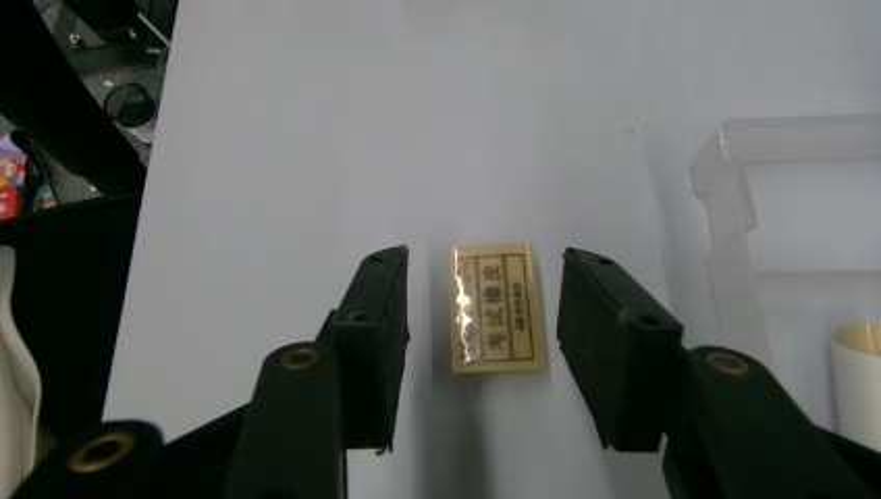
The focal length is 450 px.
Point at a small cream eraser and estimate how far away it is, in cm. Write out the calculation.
Location: (493, 296)
Endpoints: (491, 245), (498, 370)
Size in pixels = sqrt((498 - 491)^2 + (370 - 245)^2) = 125 px
Physical size ≈ 3.2 cm
Distance from the camera = focal length * physical size / size in pixels = 450 * 3.2 / 125 = 11.5 cm
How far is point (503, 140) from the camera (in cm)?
14.5
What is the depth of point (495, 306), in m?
0.12
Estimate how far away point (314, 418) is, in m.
0.06
